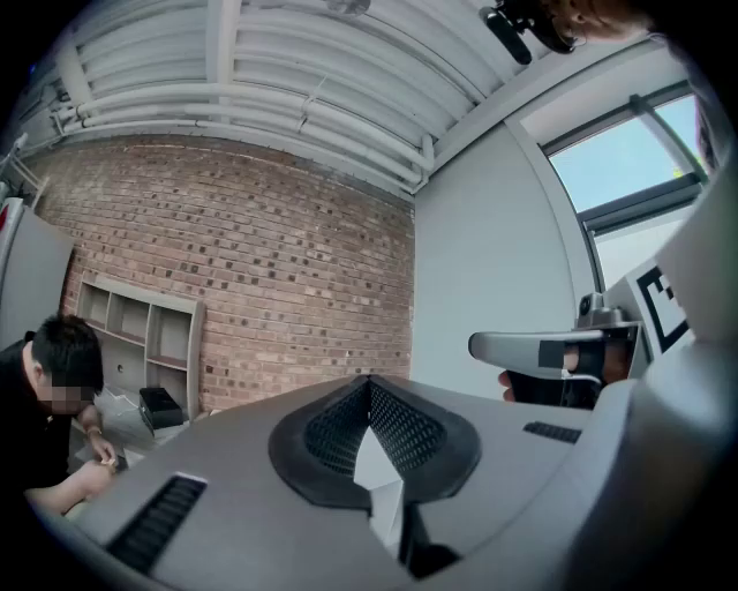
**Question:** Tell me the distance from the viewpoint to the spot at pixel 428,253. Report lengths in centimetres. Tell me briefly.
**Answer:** Somewhere near 137.5 centimeters.

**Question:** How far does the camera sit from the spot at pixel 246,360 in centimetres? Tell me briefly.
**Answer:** 79.2 centimeters.

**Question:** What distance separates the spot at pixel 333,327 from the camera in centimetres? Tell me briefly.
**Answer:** Its depth is about 105.6 centimeters.

